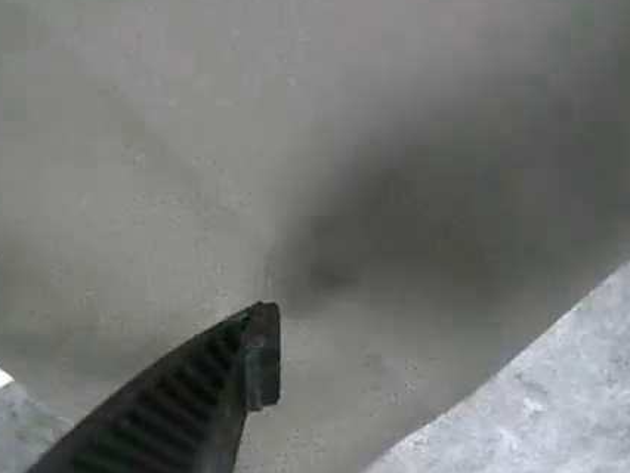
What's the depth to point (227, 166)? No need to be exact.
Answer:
15 cm.
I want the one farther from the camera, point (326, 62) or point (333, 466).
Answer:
Point (333, 466).
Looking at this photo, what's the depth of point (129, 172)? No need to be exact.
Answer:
15 cm.
